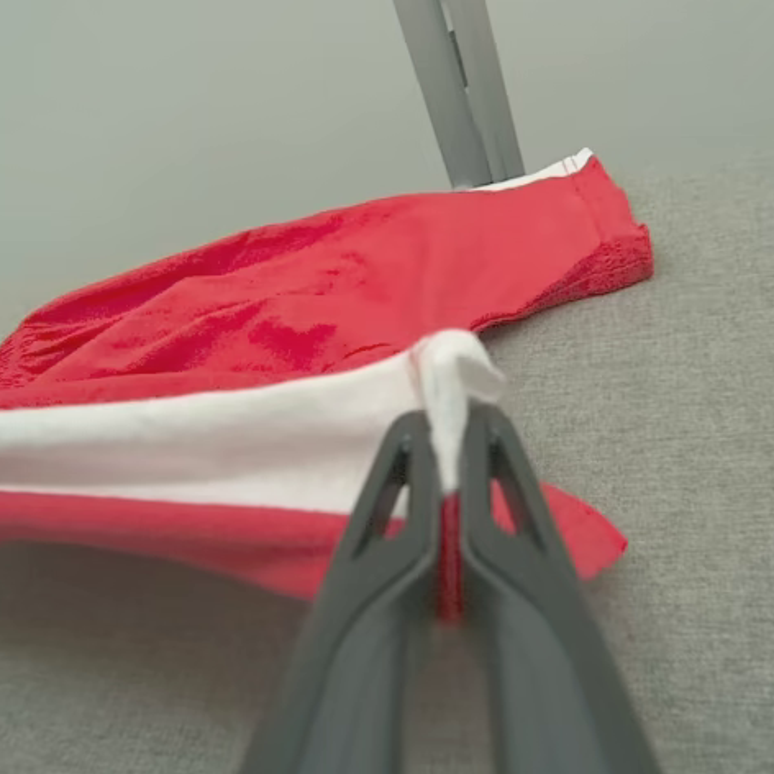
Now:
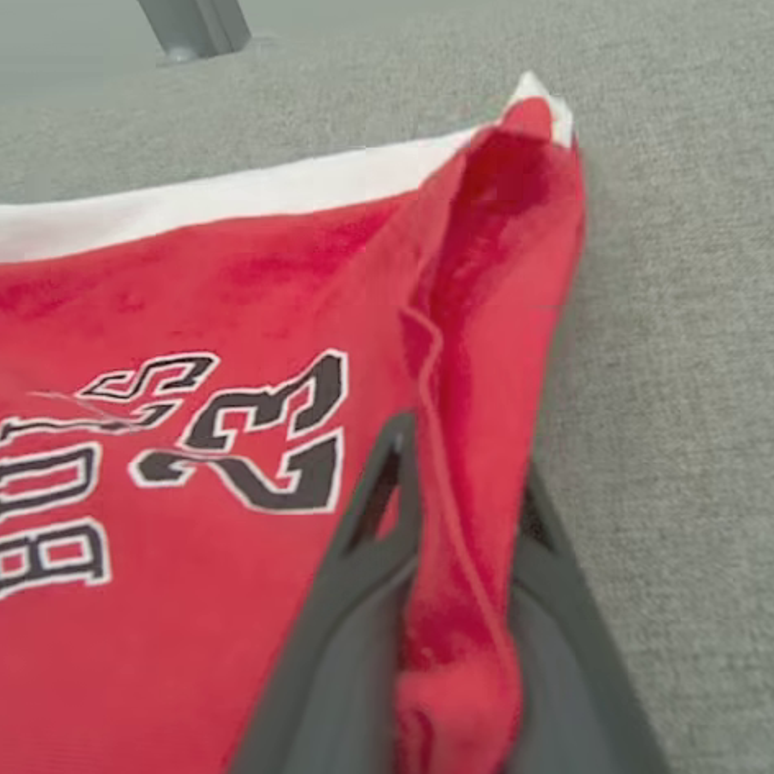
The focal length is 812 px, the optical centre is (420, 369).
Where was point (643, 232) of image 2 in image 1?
out of view
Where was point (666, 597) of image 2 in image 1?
out of view
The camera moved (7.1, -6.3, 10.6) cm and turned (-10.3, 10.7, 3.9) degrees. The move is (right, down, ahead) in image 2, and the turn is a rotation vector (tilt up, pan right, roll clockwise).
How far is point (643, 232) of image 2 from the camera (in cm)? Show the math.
Match in image 1: out of view, so can't triangulate
Depth by eye ≈ 17.8 cm
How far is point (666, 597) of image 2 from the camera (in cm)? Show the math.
Match in image 1: out of view, so can't triangulate
Depth by eye ≈ 12.4 cm
